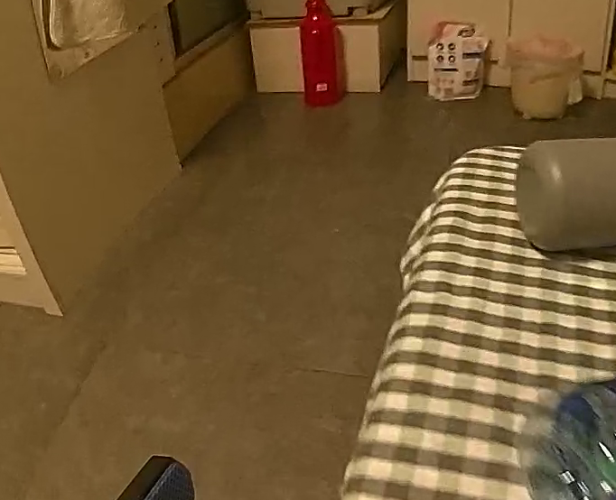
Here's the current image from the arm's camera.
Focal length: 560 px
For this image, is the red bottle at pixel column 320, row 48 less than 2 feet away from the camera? No
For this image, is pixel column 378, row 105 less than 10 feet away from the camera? Yes
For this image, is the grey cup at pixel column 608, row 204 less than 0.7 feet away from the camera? No
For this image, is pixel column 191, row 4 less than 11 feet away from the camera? Yes
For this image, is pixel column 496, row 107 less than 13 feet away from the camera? Yes
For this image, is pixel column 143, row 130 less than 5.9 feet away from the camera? Yes
